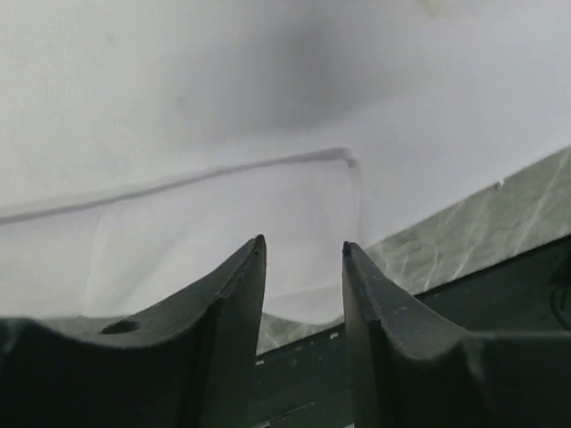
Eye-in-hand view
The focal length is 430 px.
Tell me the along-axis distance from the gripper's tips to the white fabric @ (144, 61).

6.6 centimetres.

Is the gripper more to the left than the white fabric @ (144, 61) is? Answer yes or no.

No.

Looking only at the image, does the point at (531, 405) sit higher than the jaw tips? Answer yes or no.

No.

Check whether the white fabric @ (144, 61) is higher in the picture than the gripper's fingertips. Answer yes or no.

Yes.

